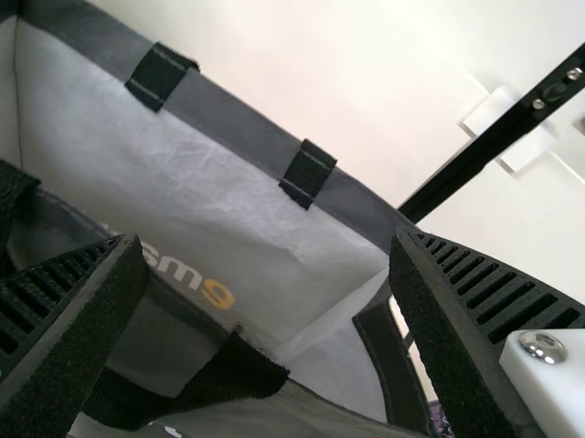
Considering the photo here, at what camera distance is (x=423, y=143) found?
0.55 metres

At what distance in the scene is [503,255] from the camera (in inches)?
21.31

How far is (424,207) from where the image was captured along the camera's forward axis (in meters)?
0.58

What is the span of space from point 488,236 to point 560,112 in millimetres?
196

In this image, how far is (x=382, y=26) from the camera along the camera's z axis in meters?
0.51

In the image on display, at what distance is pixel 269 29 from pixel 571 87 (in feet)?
1.53

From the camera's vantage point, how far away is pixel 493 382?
6.1 centimetres

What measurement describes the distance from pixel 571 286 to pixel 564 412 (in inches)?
22.56

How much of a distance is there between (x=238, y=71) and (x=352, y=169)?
12.18 inches

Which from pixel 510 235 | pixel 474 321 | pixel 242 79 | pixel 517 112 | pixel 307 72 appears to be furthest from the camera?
pixel 242 79

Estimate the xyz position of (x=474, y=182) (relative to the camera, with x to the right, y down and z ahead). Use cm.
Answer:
(26.6, -5.2, 52.3)

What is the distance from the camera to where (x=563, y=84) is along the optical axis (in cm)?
40.3

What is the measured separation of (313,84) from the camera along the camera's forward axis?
0.63 m

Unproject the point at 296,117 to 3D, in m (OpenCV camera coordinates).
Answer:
(0.007, -0.193, 0.683)

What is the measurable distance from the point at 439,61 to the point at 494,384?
52.1 cm

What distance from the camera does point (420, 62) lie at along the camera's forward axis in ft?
1.66

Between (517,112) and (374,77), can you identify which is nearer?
(517,112)

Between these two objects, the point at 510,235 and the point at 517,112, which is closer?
the point at 517,112

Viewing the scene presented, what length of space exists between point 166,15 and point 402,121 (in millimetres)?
546

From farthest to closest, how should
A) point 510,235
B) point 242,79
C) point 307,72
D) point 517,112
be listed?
point 242,79
point 307,72
point 510,235
point 517,112

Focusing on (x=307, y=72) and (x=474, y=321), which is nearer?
(x=474, y=321)

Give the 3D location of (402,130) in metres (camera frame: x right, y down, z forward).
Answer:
(0.171, -0.137, 0.561)

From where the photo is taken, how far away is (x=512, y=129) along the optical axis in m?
0.46
